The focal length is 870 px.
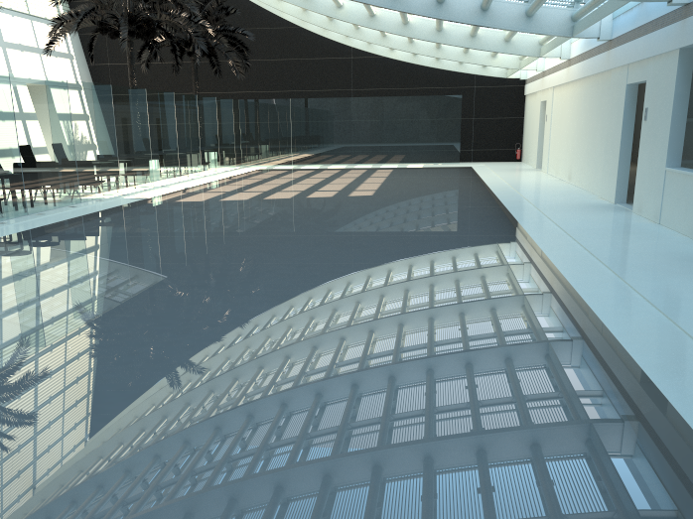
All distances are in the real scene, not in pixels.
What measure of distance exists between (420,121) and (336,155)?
373 centimetres

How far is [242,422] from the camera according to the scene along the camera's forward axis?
201 inches

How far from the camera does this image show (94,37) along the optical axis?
96.0ft

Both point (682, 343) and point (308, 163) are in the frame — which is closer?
point (682, 343)

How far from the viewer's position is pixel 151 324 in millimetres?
7854

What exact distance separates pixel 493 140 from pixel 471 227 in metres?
24.6

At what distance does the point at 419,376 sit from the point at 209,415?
1.59 metres

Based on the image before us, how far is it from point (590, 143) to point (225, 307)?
15.7m

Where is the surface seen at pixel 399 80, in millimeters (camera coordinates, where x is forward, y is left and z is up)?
(39049, -2207, 7269)

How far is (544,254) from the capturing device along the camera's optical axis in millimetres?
11915

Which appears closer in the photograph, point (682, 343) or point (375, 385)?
point (375, 385)

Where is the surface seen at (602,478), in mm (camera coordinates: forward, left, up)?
(4199, -1272, -1070)

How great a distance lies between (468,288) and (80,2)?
34662 millimetres

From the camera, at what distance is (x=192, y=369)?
20.7 feet

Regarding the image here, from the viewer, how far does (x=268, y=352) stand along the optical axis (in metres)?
6.79

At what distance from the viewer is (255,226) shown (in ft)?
51.8

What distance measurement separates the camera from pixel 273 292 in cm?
941

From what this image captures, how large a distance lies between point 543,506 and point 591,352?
3.00 m

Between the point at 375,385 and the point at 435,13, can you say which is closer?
the point at 375,385

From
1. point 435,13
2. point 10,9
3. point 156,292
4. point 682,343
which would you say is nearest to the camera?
point 682,343

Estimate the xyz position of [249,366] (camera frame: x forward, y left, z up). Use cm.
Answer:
(639, 72, -78)

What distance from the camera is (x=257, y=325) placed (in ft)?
25.5

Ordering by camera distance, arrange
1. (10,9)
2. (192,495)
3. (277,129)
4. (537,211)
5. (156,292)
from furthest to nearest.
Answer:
1. (277,129)
2. (10,9)
3. (537,211)
4. (156,292)
5. (192,495)
